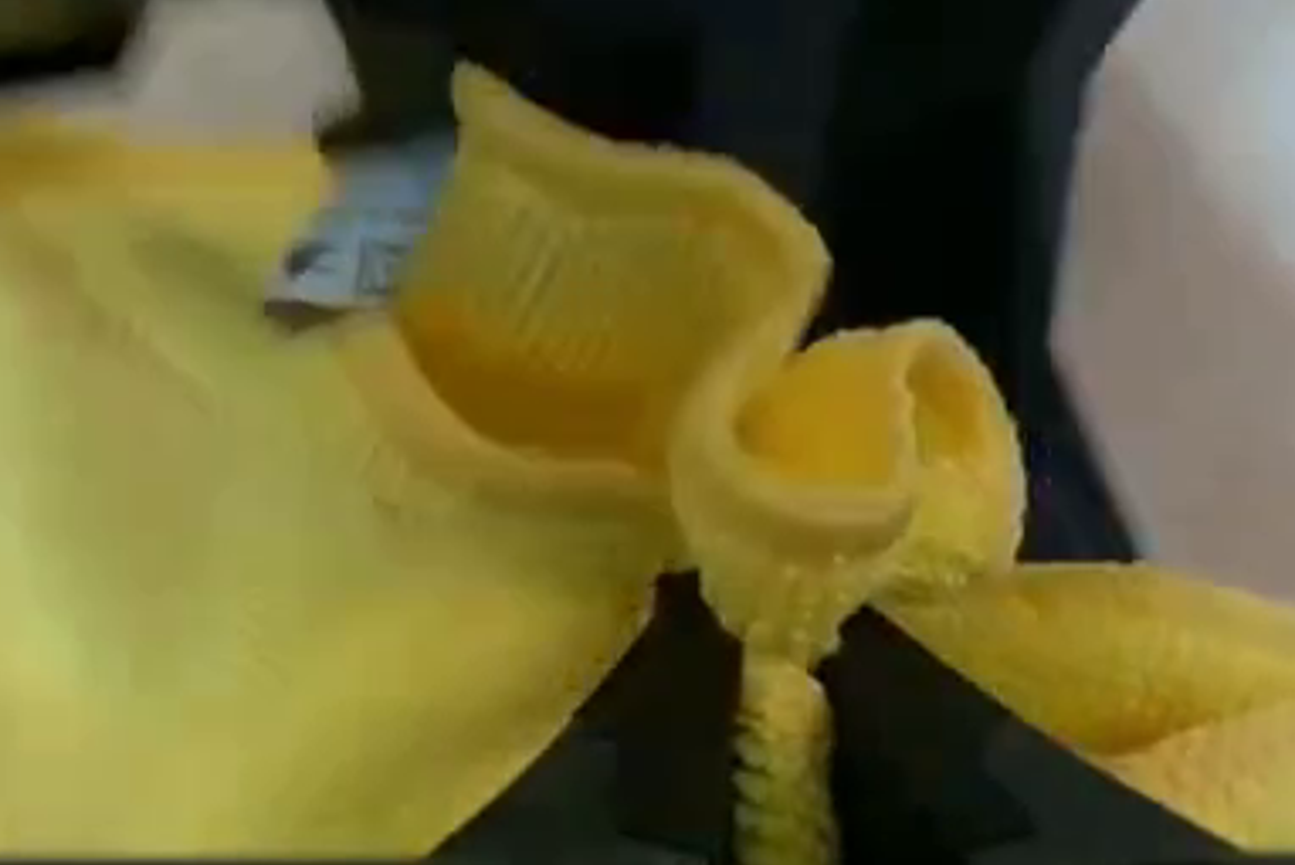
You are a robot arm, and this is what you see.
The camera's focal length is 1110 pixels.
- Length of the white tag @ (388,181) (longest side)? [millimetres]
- My estimate is 20 mm.
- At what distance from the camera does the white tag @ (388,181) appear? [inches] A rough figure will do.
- Its depth is about 5 in.
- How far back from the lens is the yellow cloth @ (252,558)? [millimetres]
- It's 114 mm away.
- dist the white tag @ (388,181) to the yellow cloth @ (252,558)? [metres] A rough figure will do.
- approx 0.04 m
